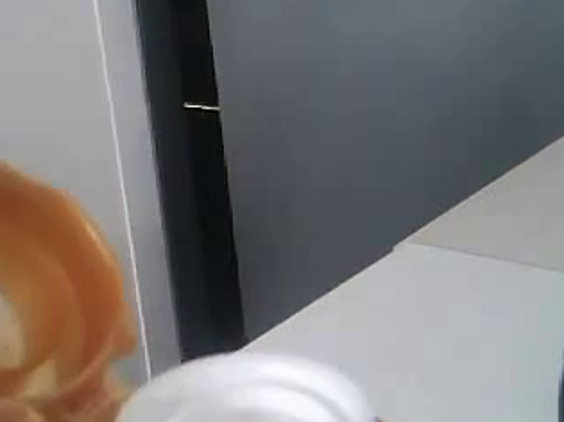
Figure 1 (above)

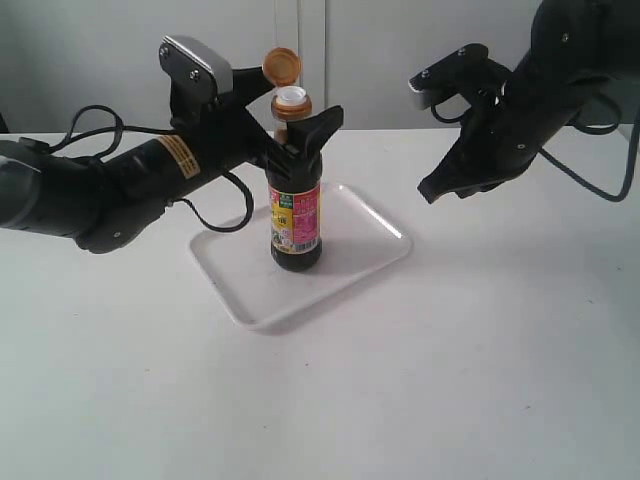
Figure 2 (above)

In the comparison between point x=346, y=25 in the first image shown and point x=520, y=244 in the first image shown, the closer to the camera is point x=520, y=244 in the first image shown.
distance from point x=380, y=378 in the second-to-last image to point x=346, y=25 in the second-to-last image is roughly 0.806 m
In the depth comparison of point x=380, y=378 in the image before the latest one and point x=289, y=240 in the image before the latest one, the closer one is point x=380, y=378 in the image before the latest one.
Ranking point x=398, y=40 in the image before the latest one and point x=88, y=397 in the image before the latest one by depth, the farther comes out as point x=398, y=40 in the image before the latest one.
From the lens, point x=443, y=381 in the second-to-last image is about 0.572 m away.
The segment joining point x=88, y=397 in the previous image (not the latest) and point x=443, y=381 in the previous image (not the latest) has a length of 0.486 m.
